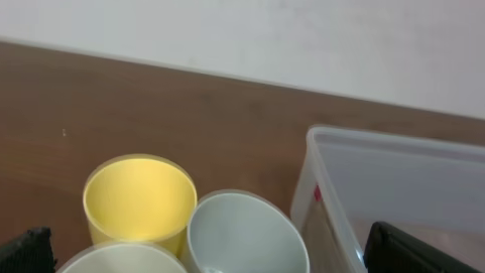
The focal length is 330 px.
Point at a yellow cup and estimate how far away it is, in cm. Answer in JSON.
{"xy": [138, 196], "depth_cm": 26.2}
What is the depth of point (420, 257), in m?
0.069
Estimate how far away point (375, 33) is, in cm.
53.8
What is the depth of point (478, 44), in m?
0.535
